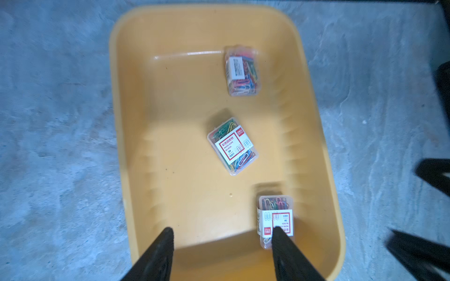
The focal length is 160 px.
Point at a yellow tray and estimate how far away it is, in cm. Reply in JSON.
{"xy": [167, 42], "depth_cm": 24.1}
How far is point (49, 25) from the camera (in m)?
0.237
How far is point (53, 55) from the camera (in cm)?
23.3
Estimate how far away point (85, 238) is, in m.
0.213
